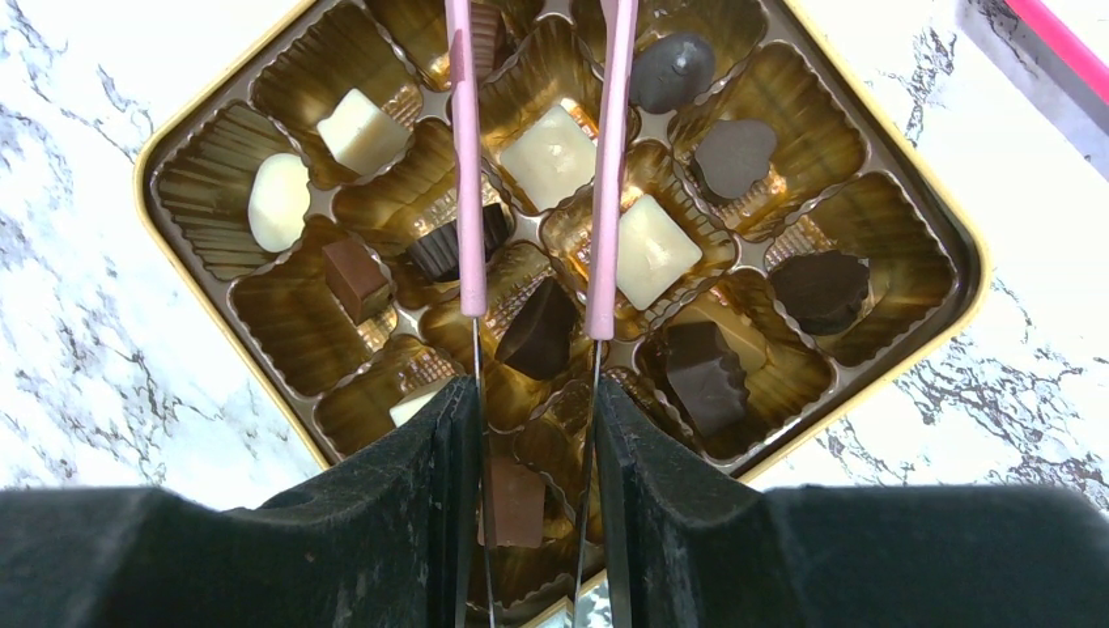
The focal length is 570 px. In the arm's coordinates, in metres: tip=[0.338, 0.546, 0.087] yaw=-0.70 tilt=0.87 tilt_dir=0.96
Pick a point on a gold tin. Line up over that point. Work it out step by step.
Gold tin: at (307, 79)
Going straight down, the gripper lands at: (552, 376)
Offset right in the picture ~ -0.072 m
Offset up in the picture ~ 0.092 m
Picture right, in the arm's axes = (cos(yaw), sin(yaw)) = (cos(-0.70), sin(-0.70)) = (0.765, -0.644)
Picture up, in the arm's axes = (-sin(yaw), cos(yaw)) = (0.644, 0.765)
Move = offset right * picture right + offset up * picture up = -0.072 * (0.765, -0.644) + 0.092 * (0.644, 0.765) = (0.004, 0.117) m
Goal = tip + move = (0.338, 0.546) + (0.004, 0.117) = (0.342, 0.663) m
Length of the move = sqrt(0.004**2 + 0.117**2) = 0.117 m
Lined up already (within 0.02 m)? 0.117 >= 0.02, so no
